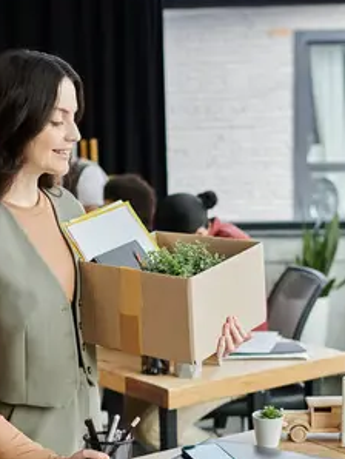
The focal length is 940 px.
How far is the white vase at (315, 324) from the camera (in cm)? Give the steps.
Endpoints: (322, 296), (312, 345)
True size: about 27.3 cm
Size in the image = sqrt((322 - 312)^2 + (345 - 296)^2) = 50 px
Depth = focal length * true size / size in the image = 940 * 27.3 / 50 = 513.2 cm
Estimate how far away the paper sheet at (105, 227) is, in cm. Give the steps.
Endpoints: (75, 250), (142, 223)
True size: about 13.3 cm
Size in the image = sqrt((142 - 75)^2 + (250 - 223)^2) = 72 px
Depth = focal length * true size / size in the image = 940 * 13.3 / 72 = 173.6 cm
